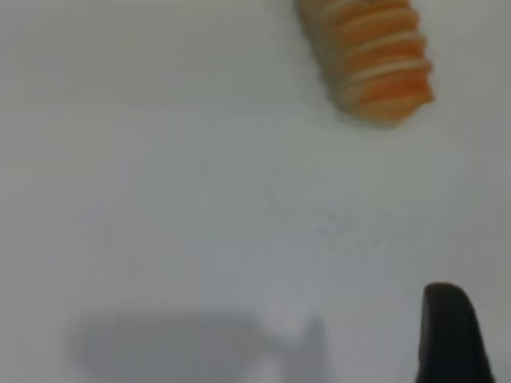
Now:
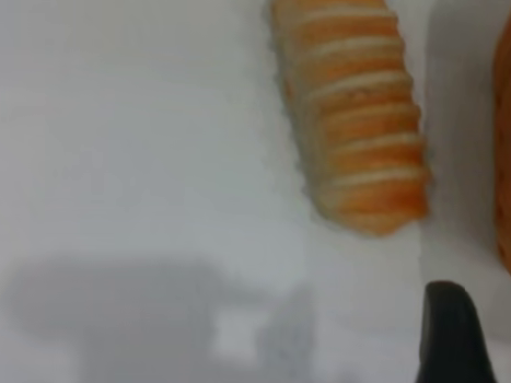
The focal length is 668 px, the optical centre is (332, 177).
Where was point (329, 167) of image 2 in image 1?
[346, 68]
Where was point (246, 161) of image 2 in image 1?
[277, 77]
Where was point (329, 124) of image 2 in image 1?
[341, 32]
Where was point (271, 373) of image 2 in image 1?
[319, 244]
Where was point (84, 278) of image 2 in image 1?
[159, 179]
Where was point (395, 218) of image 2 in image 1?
[405, 103]
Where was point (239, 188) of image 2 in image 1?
[274, 100]
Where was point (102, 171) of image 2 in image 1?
[162, 95]
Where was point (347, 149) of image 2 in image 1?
[358, 50]
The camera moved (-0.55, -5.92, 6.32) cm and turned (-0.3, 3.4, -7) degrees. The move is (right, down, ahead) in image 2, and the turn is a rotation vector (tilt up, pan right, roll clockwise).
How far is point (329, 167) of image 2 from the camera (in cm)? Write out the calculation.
In image 1: (346, 68)
Lens distortion: small
Corrected for the turn = (346, 68) rotated by (0.3, -3.4, 7) degrees = (320, 65)
Shift in y = 65 - 167 = -102 px
Pixels from centre = 65 - 177 = -112 px
Depth = (focal length · move down - pixels from centre · move ahead) / shift = (668 · (-5.92) - (-112) · 6.32) / (-102) = (-3954.56 - (-707.84)) / (-102) = -3246.72 / (-102) = 31.8 cm
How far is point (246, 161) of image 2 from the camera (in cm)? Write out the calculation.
In image 1: (277, 77)
Lens distortion: small
Corrected for the turn = (277, 77) rotated by (0.3, -3.4, 7) degrees = (250, 64)
Shift in y = 64 - 161 = -97 px
Pixels from centre = 64 - 177 = -113 px
Depth = (focal length · move down - pixels from centre · move ahead) / shift = (668 · (-5.92) - (-113) · 6.32) / (-97) = (-3954.56 - (-714.16)) / (-97) = -3240.4 / (-97) = 33.4 cm
